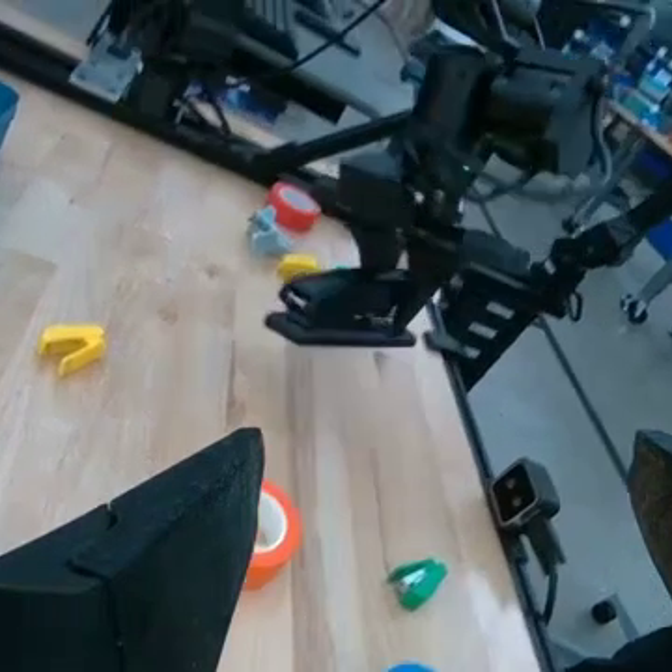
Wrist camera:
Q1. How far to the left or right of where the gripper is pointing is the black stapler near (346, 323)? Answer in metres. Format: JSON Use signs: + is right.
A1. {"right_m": -0.039}

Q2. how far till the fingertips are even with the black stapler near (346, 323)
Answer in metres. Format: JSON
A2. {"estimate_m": 0.304}

